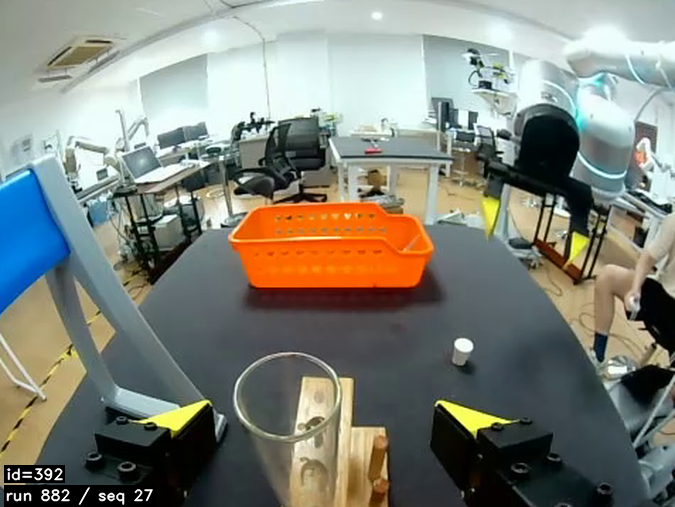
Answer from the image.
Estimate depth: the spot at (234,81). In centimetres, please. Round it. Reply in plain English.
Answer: The depth of the spot at (234,81) is 454 cm.
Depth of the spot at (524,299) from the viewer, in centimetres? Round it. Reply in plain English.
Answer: As far as I can tell, the spot at (524,299) is 41 cm from the camera.
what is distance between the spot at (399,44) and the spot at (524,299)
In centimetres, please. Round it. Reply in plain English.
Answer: The vector from the spot at (399,44) to the spot at (524,299) has a length of 525 cm.
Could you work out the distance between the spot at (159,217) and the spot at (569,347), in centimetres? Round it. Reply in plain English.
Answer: From the spot at (159,217) to the spot at (569,347) it is 287 cm.
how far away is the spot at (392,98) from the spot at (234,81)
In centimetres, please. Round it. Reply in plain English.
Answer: The distance separating the spot at (234,81) and the spot at (392,98) is roughly 276 cm.
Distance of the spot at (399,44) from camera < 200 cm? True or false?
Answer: false
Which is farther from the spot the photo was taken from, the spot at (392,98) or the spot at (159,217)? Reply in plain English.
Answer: For the spot at (392,98) versus the spot at (159,217), the deeper object is the spot at (392,98).
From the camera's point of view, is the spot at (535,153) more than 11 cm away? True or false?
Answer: true
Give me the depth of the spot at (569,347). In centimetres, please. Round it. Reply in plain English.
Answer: From where the picture was taken, the spot at (569,347) is about 31 cm away.
